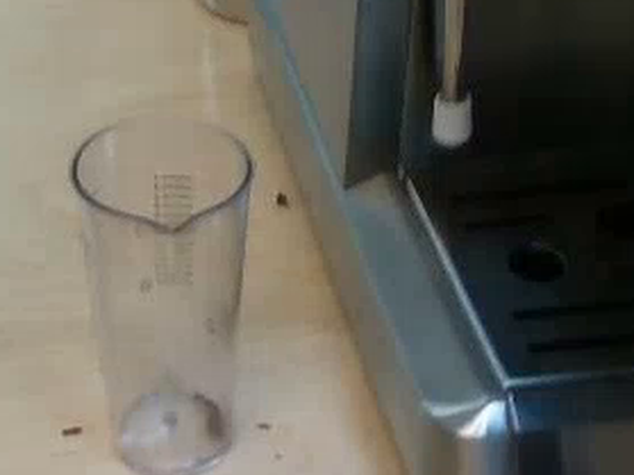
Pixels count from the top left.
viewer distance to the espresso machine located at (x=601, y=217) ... 0.474 metres
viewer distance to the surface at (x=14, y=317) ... 0.502 metres
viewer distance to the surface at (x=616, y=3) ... 0.469 metres
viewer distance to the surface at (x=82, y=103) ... 0.614 metres
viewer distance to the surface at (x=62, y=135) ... 0.595 metres
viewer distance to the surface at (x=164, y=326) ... 0.398 metres
